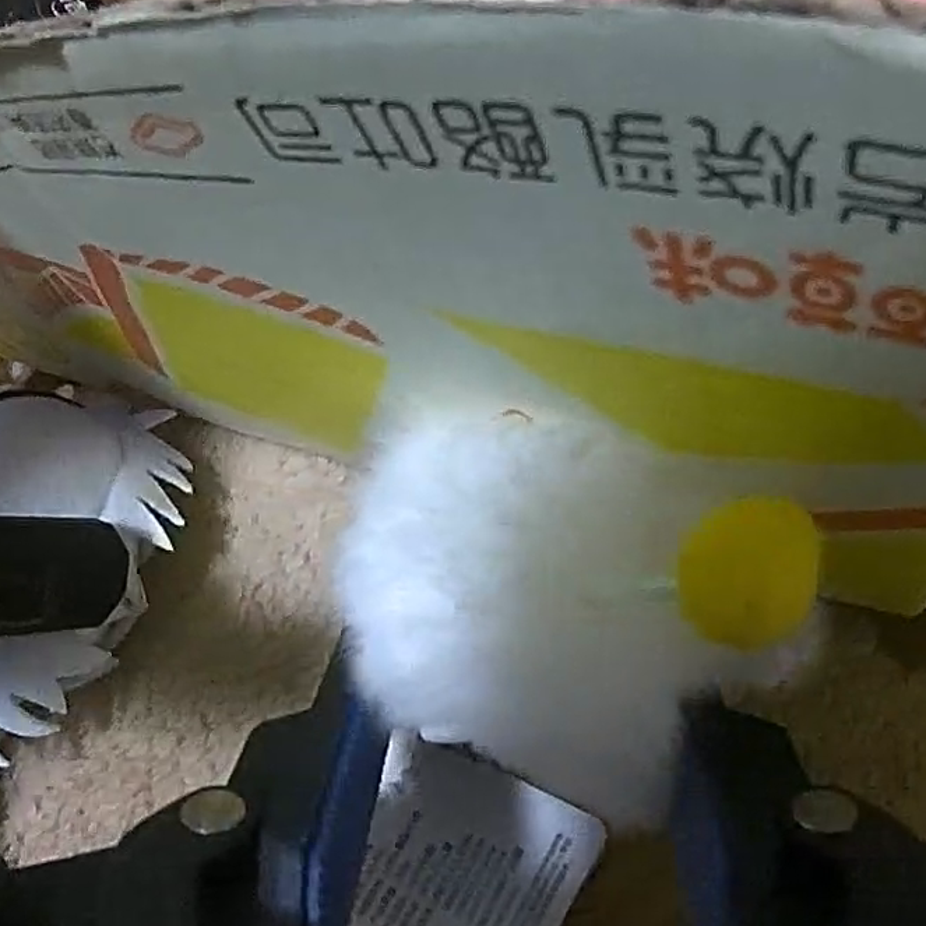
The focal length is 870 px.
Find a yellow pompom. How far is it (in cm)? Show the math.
Pixel: (753, 571)
Opposite edges: (743, 653), (752, 496)
Size in the image = sqrt((752 - 743)^2 + (653 - 496)^2) = 157 px
True size ≈ 1.7 cm
Depth = focal length * true size / size in the image = 870 * 1.7 / 157 = 9.4 cm
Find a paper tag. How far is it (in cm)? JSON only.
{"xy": [467, 886], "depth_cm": 11.9}
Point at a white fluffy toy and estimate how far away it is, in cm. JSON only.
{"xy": [523, 606], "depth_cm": 9.3}
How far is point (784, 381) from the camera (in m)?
0.077
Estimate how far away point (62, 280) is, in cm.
12.5
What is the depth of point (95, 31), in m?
0.061
